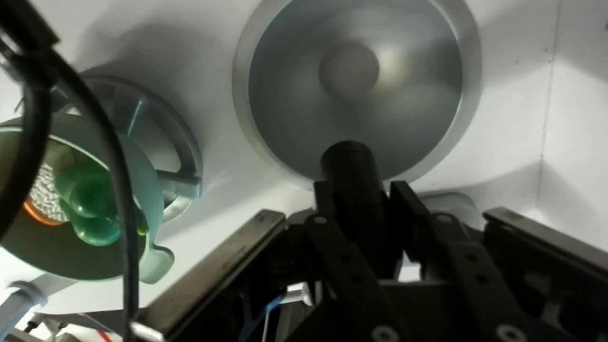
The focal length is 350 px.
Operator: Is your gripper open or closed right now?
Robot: It looks closed on a black object.
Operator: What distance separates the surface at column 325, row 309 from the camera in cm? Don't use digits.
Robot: nine centimetres
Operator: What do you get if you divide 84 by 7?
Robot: 84 divided by 7 is 12.
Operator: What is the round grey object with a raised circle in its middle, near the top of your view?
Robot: It looks like a round metal pan or dish with a raised centre.
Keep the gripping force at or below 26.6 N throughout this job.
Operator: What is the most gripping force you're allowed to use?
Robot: I may use up to 26.6 N of gripping force.
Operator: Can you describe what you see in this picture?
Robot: A dark gripper holds a black cylindrical object over a white surface with a round grey metal dish and a pale green cup that has shiny green and other items inside.
